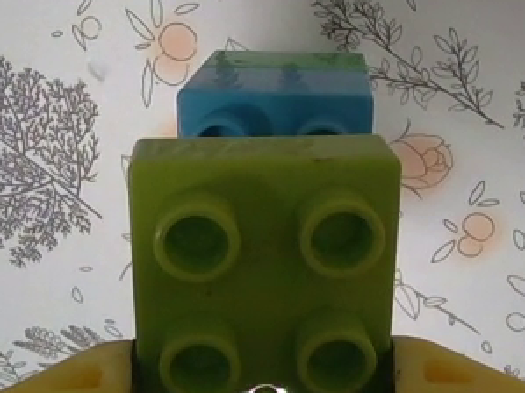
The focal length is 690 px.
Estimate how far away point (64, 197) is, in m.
0.20
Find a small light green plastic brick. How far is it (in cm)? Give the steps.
Position in the image: (264, 235)
Edges: (137, 336), (390, 336)
Size in pixels = 390 - 137 = 253 px
Physical size ~ 3.2 cm
Distance = focal length * physical size / size in pixels = 690 * 3.2 / 253 = 8.7 cm
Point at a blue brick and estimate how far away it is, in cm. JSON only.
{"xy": [243, 92], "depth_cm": 13.1}
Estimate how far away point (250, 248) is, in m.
0.08
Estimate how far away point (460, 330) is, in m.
0.20
